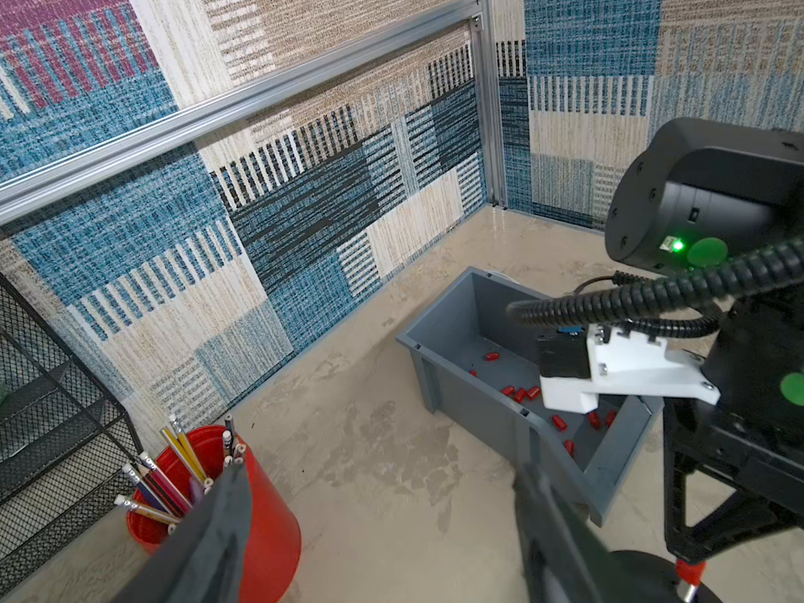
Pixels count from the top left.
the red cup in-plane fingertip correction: 106 mm left, then 312 mm down
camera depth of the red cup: 386 mm
